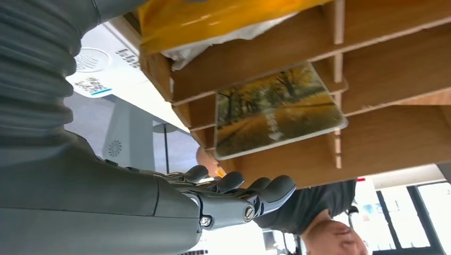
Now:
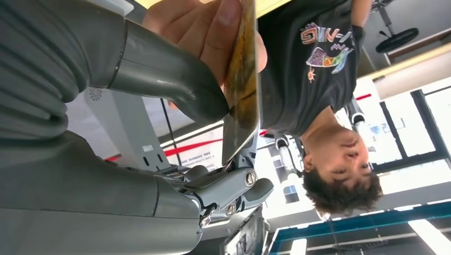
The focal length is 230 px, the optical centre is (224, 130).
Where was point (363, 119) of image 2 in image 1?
[357, 210]
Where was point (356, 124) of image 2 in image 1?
[350, 214]
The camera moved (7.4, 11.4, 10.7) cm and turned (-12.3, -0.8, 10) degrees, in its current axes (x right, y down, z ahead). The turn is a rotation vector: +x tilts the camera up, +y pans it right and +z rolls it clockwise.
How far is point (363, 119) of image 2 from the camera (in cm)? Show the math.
In image 1: (357, 210)
Lens distortion: small
Without the rotation = (357, 210) rotated by (12.3, 0.8, -10) degrees = (363, 135)
Shift in y = 135 - 119 = 16 px
Pixels from centre = 135 - 130 = 5 px
Depth = (focal length · move down - pixels from centre · move ahead) / shift = (230 · 11.4 - 5 · 10.7) / 16 = (2622 - 53.5) / 16 = 2568.5 / 16 = 160.5 cm
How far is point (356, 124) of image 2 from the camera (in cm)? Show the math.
In image 1: (350, 214)
Lens distortion: small
Without the rotation = (350, 214) rotated by (12.3, 0.8, -10) degrees = (357, 140)
Shift in y = 140 - 124 = 16 px
Pixels from centre = 140 - 130 = 10 px
Depth = (focal length · move down - pixels from centre · move ahead) / shift = (230 · 11.4 - 10 · 10.7) / 16 = (2622 - 107) / 16 = 2515 / 16 = 157.2 cm
